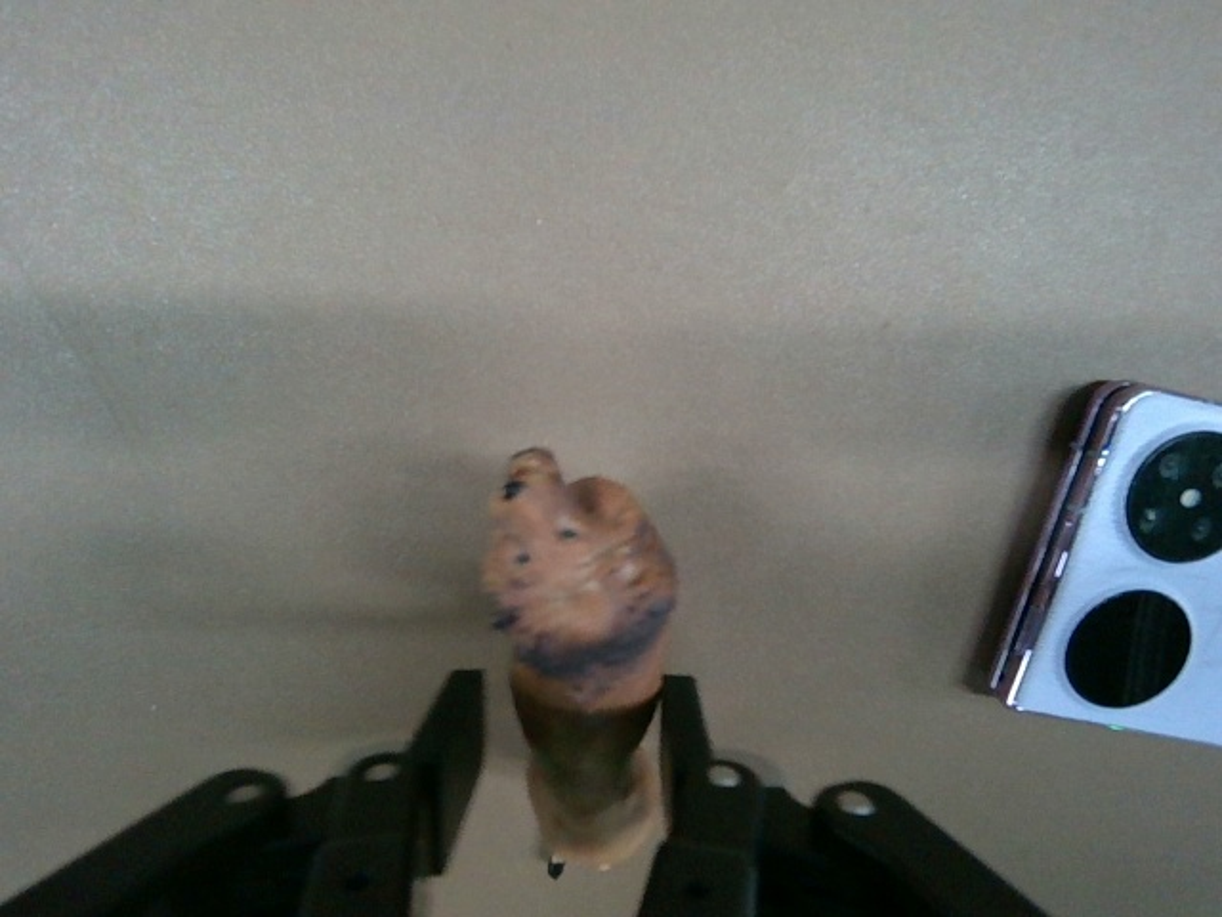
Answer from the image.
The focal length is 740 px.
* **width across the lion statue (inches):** 1
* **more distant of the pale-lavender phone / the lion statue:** pale-lavender phone
